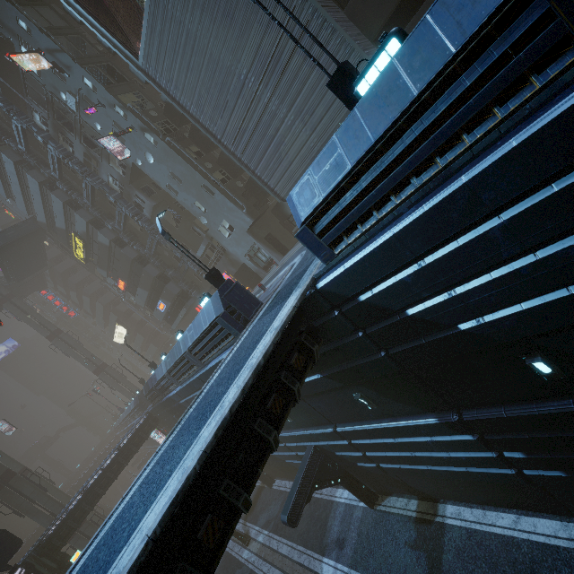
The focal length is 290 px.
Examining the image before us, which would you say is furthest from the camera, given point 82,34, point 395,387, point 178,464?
point 82,34

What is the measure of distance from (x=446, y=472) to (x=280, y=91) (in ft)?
63.6

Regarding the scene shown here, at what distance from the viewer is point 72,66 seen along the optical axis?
22.4 metres

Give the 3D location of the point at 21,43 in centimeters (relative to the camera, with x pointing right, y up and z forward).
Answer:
(-2163, 1981, 2334)

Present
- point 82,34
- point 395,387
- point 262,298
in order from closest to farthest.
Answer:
1. point 395,387
2. point 262,298
3. point 82,34

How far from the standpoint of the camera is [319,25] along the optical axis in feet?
42.8

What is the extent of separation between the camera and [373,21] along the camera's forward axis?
47.3 feet

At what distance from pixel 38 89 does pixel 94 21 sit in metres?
13.4

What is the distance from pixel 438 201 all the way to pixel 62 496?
56.5 m

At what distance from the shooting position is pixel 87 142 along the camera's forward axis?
27375 mm

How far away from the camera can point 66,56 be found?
22.1m

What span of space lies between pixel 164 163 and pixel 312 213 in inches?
888

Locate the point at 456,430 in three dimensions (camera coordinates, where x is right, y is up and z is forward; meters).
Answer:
(5.35, -4.52, 9.08)

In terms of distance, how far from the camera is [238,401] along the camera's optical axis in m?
5.58

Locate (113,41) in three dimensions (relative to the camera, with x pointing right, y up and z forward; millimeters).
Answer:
(-10856, 15344, 17953)

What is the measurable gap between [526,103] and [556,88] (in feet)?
1.13

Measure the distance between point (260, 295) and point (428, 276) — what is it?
41.7 ft

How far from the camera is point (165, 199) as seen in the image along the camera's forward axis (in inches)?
1176

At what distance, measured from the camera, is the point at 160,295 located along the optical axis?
34.0 meters

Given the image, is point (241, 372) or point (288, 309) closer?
point (241, 372)

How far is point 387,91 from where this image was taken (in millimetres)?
5090

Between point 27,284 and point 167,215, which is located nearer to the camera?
point 167,215

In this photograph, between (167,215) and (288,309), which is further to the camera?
(167,215)
